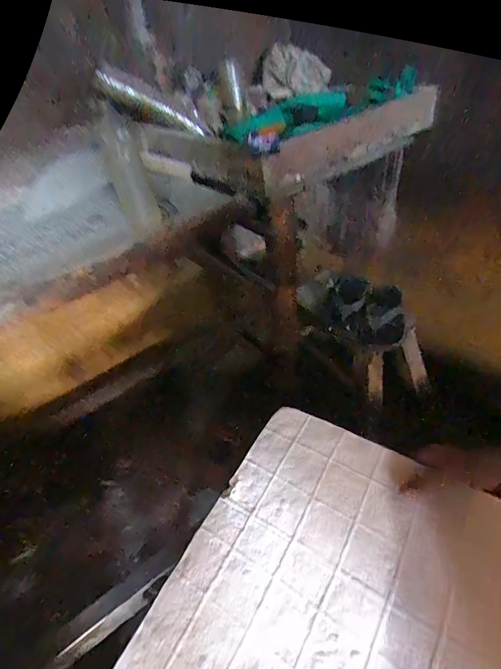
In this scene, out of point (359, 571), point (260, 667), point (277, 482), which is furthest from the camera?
point (277, 482)

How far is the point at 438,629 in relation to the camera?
1.474 ft

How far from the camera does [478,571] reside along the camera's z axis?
1.580 ft

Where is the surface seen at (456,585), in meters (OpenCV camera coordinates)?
(0.262, 0.318, 0.477)

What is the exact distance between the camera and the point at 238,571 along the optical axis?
514 mm

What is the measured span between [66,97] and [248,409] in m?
1.056

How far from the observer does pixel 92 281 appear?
0.777 meters

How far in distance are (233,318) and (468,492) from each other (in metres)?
0.879

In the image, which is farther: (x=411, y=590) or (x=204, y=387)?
(x=204, y=387)

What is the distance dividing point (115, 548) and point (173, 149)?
3.865ft

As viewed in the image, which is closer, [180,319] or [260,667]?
[260,667]

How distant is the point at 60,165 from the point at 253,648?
1112 millimetres

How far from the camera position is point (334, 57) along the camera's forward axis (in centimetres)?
88.2

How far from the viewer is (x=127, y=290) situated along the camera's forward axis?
4.219 feet

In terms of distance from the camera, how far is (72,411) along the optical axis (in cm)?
141.3

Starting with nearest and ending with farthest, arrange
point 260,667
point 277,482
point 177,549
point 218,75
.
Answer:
point 260,667
point 277,482
point 218,75
point 177,549

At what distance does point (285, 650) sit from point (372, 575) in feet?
0.459

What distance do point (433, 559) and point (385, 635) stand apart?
0.368ft

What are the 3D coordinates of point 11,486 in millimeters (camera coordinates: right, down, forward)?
(-696, 443, 1096)

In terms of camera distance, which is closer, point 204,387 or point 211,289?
point 211,289

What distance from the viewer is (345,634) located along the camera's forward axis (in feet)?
1.490

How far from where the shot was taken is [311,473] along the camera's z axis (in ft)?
1.960

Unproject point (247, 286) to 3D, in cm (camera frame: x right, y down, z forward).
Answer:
(-0.9, -14.7, 116.0)
